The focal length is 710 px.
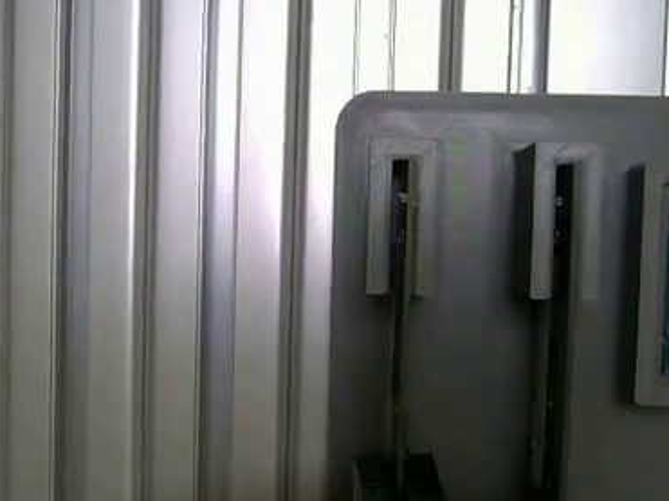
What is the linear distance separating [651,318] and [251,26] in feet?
0.408

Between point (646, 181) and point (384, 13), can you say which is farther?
point (384, 13)

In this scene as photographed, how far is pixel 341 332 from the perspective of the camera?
181 millimetres

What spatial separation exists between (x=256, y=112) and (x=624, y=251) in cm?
10.0

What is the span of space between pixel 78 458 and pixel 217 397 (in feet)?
0.138

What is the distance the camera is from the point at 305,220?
0.188m

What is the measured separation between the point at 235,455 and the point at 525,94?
12.0 centimetres

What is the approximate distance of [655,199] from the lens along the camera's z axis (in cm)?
16.4

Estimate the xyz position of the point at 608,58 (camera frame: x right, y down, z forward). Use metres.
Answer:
(0.070, -0.049, 0.182)

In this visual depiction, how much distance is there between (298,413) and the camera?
0.617 ft

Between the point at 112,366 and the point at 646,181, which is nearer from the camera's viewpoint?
the point at 646,181

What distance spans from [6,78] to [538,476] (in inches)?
6.78

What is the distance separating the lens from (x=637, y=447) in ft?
0.574

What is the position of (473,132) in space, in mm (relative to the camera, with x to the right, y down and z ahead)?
(35, -29, 177)

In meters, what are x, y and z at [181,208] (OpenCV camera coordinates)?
(-0.041, -0.011, 0.190)

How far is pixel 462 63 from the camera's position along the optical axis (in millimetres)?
185

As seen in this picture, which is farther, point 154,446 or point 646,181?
point 154,446

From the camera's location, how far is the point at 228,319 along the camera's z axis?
0.627ft

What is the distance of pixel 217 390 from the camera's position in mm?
191

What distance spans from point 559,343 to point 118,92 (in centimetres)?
12.9

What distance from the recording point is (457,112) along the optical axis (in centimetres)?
17.7
